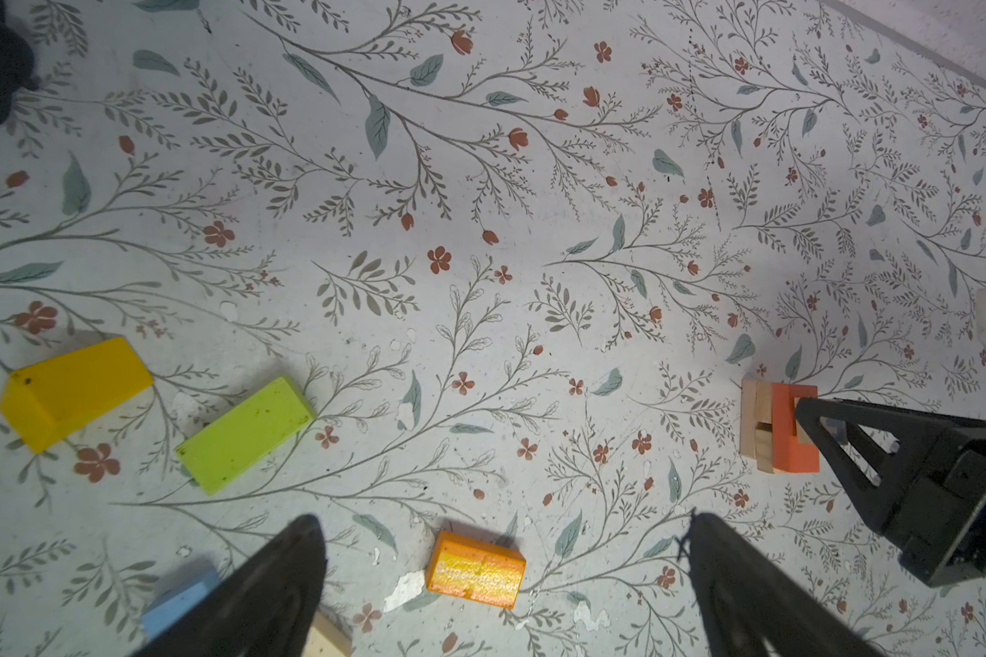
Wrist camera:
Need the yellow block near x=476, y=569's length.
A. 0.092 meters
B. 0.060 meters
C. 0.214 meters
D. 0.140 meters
B
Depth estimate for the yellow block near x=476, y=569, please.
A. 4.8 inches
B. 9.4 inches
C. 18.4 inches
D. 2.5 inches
B
